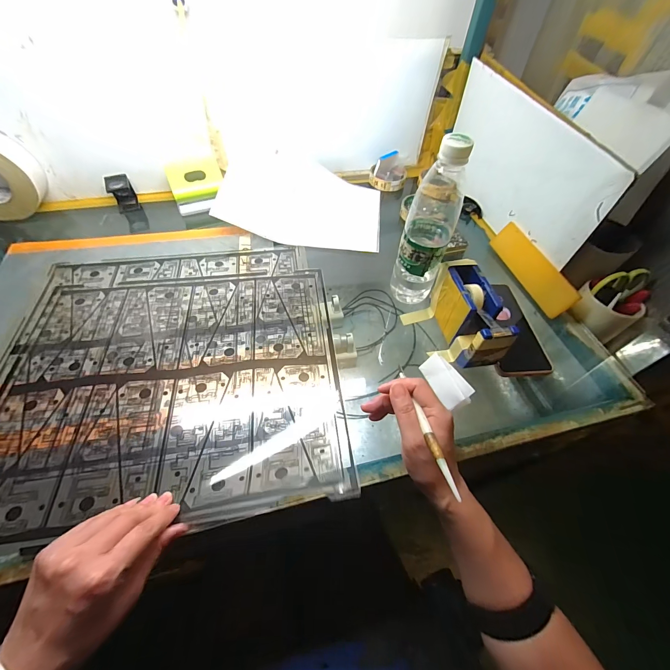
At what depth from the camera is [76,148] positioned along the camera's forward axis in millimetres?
572

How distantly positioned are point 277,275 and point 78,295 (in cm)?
30.3

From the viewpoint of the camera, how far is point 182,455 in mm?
342

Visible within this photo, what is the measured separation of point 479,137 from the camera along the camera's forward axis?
627mm

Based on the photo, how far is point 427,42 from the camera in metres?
0.608

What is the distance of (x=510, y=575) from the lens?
280 mm

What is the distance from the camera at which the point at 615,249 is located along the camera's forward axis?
511 millimetres

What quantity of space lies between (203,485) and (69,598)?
12.0cm

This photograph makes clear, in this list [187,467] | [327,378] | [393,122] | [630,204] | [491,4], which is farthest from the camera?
[393,122]

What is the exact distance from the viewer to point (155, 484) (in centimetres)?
32.4

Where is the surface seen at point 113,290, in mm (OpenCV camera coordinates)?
(-346, -69, 485)

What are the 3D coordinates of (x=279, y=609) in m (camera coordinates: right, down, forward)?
(-0.091, 0.451, 0.510)

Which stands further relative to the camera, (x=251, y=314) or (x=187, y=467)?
(x=251, y=314)

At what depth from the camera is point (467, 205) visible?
65.4 cm

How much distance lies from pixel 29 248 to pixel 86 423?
1.339 feet

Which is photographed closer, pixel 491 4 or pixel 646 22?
pixel 646 22

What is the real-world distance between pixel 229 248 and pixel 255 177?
15.7 cm

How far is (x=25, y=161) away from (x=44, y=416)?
0.499m

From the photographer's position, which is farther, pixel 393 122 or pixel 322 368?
pixel 393 122

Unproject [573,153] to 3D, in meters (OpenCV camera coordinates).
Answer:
(0.340, -0.258, 0.441)

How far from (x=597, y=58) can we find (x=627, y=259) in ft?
1.207

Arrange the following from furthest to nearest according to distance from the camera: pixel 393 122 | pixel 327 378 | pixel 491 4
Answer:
1. pixel 393 122
2. pixel 491 4
3. pixel 327 378

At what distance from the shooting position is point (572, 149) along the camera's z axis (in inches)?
17.41
